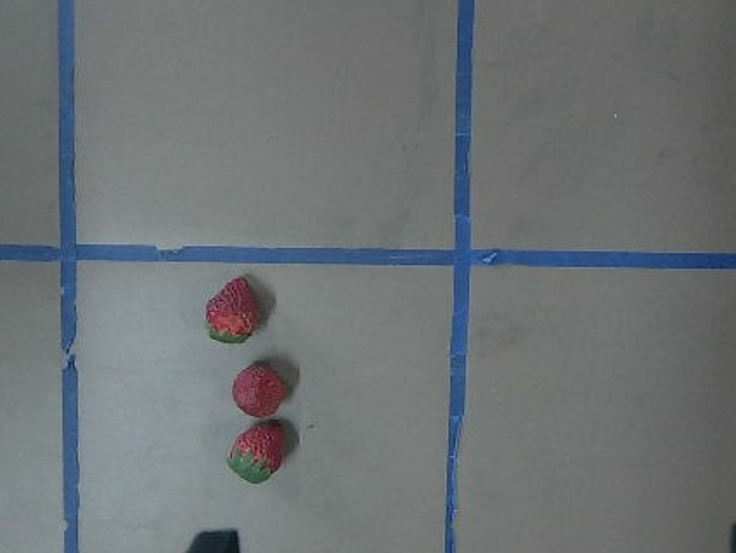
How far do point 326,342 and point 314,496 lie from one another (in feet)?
0.329

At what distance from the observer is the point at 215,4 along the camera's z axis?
48.5 centimetres

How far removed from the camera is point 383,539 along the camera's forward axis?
1.713 ft

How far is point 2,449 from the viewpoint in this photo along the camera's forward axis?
1.711 feet

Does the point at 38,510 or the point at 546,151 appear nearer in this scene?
the point at 546,151

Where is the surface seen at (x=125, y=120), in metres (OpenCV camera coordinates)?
(-0.147, -0.095, 0.496)

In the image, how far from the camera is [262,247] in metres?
0.503

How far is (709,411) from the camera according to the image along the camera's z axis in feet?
1.654

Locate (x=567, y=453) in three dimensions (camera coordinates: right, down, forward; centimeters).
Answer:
(12.7, 11.3, 51.1)

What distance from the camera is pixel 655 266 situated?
1.621ft

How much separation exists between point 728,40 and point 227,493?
42.1cm

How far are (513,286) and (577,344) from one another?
0.055m

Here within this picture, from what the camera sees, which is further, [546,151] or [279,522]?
[279,522]

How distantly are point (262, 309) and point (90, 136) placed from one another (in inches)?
5.80

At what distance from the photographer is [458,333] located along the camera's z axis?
50.4 centimetres

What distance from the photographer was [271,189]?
0.498m

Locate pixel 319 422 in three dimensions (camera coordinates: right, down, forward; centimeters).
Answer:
(-3.0, 9.2, 51.5)

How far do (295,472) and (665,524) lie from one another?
0.242m

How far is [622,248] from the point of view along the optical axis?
1.620 feet

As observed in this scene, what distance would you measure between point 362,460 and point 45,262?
0.232 meters
